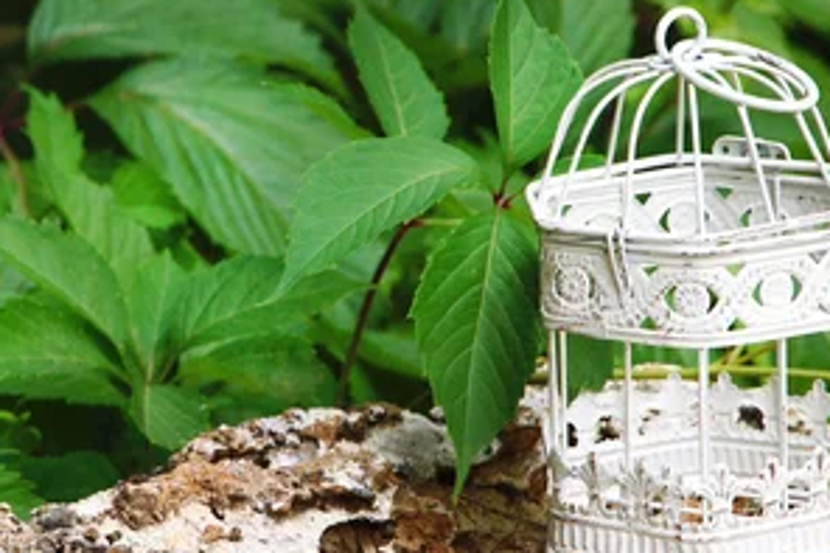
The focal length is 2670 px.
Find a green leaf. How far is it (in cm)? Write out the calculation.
Position in the image: (166, 18)
Endpoints: (40, 4), (312, 35)
Size in pixels = √((312 − 40)² + (35 − 4)²) = 274 px
Physical size ≈ 11.3 cm
Depth = focal length × physical size ÷ size in pixels = 2670 × 11.3 ÷ 274 = 110.1 cm
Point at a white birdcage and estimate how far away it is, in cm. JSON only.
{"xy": [708, 301], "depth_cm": 74.6}
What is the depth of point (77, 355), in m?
0.845
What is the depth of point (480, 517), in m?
0.803
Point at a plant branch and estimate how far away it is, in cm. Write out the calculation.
Position in the image: (368, 307)
Endpoints: (337, 402), (407, 220)
Size in pixels = √((407 − 337)² + (402 − 220)²) = 195 px
Physical size ≈ 6.5 cm
Depth = focal length × physical size ÷ size in pixels = 2670 × 6.5 ÷ 195 = 89.0 cm
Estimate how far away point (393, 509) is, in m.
0.788
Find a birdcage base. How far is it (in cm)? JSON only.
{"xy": [713, 548], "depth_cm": 75.7}
